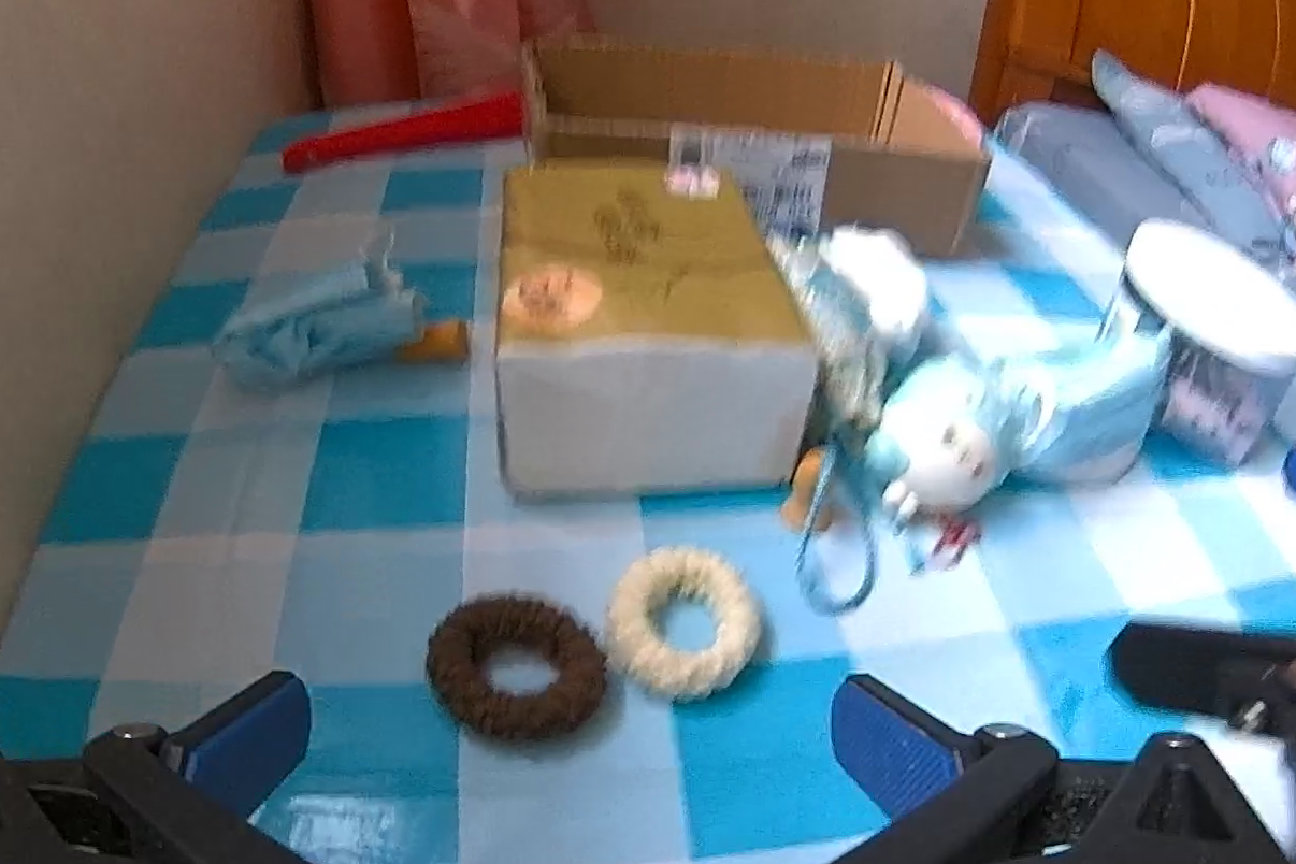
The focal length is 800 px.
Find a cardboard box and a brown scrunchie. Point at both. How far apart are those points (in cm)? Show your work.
Cardboard box: pixel (656, 353), depth ≈ 22.5 cm
Brown scrunchie: pixel (488, 624), depth ≈ 21.7 cm
Difference in the image plane ≈ 8.9 cm
Depth difference = 22.5 - 21.7 = 0.8 cm
Straight-line distance = √(difference in the image plane² + depth difference²) = √(8.9² + 0.8²) = 8.9 cm
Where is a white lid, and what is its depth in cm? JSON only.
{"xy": [1223, 300], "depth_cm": 24.6}
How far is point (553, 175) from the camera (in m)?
0.300
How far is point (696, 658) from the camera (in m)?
0.209
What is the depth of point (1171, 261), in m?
0.264
